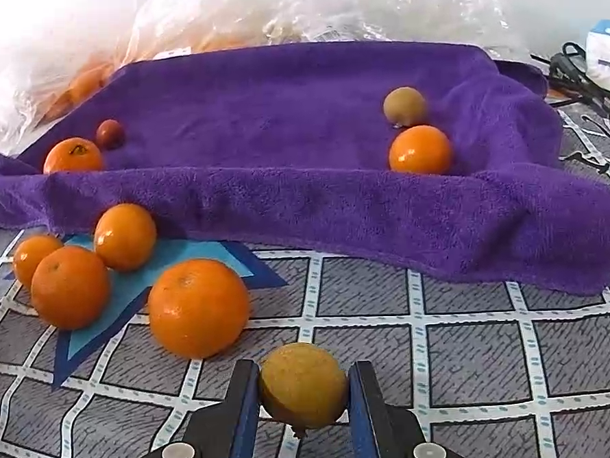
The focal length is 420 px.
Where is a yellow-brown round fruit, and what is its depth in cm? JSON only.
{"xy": [304, 388], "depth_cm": 10.4}
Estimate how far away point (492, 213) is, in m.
0.152
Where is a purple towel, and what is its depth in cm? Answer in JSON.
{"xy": [266, 144], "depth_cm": 26.4}
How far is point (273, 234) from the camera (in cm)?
19.5
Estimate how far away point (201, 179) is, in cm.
19.0
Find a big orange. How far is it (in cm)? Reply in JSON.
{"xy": [198, 305], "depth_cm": 14.8}
